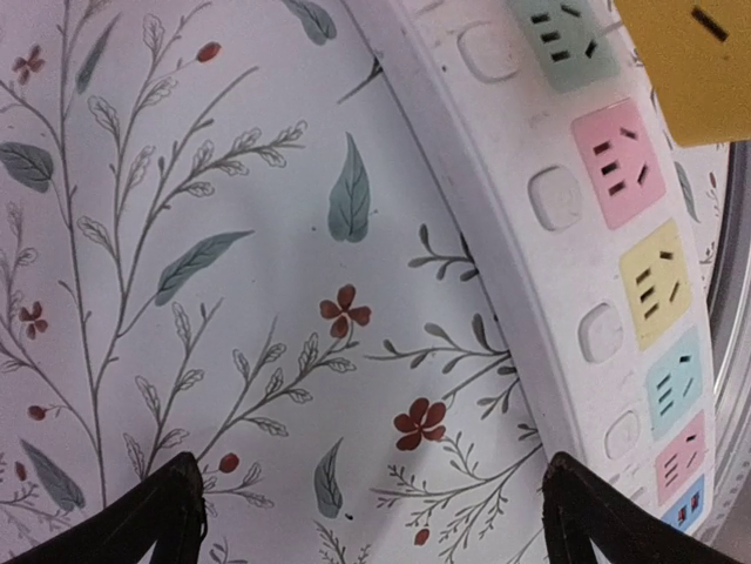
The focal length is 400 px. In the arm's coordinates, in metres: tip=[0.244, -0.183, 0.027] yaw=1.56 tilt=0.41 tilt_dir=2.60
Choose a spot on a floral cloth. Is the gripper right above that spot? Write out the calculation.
Floral cloth: pixel (241, 282)
Spot straight below the gripper: (354, 433)
Offset right in the image ≈ -0.032 m
Offset up in the image ≈ 0.049 m
Image right, in the arm's axes = (cos(yaw), sin(yaw)) = (cos(1.56), sin(1.56)) = (0.011, 1.000)
Image up, in the arm's axes = (-sin(yaw), cos(yaw)) = (-1.000, 0.011)
Move = offset right × image right + offset up × image up = -0.032 × (0.011, 1.000) + 0.049 × (-1.000, 0.011) = (-0.049, -0.031) m
Target = tip + move = (0.244, -0.183) + (-0.049, -0.031) = (0.195, -0.214) m
Distance to move = √((-0.049)² + (-0.031)²) = 0.058 m
Lined up (within 0.02 m)? 0.058 ≥ 0.02, so no
